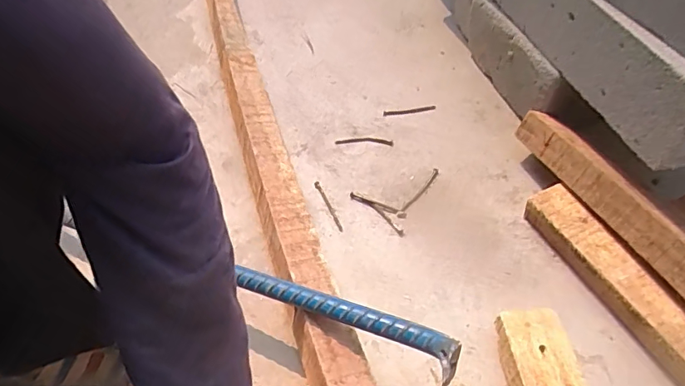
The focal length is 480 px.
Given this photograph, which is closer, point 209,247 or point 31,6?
point 31,6

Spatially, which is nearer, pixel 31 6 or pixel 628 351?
pixel 31 6

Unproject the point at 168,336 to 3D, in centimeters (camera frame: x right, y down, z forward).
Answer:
(-9.8, 8.0, 26.9)

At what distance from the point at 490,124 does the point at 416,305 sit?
29.4 cm

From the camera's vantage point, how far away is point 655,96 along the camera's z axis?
1.418ft

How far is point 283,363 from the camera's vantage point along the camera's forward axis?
482 millimetres

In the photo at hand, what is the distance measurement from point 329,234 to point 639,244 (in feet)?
1.052

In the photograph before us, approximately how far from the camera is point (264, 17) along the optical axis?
0.913 meters

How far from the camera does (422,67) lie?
30.33 inches

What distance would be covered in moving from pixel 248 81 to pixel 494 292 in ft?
1.395

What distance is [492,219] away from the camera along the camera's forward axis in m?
0.562

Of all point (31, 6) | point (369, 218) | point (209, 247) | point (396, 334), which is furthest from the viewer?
point (369, 218)

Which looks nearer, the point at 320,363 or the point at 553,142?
the point at 320,363

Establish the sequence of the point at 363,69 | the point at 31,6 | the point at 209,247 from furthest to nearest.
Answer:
1. the point at 363,69
2. the point at 209,247
3. the point at 31,6

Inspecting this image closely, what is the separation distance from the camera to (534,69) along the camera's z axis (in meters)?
0.596

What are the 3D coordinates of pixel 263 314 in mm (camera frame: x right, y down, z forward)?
(-84, 131, 515)

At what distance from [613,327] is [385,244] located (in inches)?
9.59

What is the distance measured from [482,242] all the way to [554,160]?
126mm

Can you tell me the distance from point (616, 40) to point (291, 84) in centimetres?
44.9

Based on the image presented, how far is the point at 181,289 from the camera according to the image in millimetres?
259

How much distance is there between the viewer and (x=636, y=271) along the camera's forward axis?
468mm

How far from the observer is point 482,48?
73.2cm

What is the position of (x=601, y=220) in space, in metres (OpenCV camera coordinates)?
(0.269, 0.029, 0.499)
